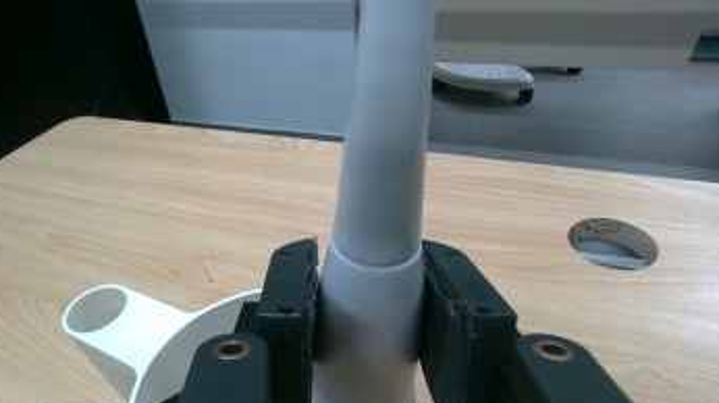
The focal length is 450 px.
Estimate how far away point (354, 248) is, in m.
0.083
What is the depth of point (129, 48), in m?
1.343
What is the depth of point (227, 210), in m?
0.348
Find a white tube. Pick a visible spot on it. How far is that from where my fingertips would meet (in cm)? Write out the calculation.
Where the fingertips would meet: pixel (361, 275), depth ≈ 11.2 cm
White tube: pixel (373, 273), depth ≈ 8.3 cm
Forward = object depth - fingertip depth = 8.3 - 11.2 = -2.9 cm
Right of the fingertips ≈ 0.0 cm
Down from the fingertips ≈ -0.2 cm
Straight-line distance = sqrt(forward^2 + right^2 + down^2) = sqrt((-2.9)^2 + 0.0^2 + (-0.2)^2) = 2.9 cm
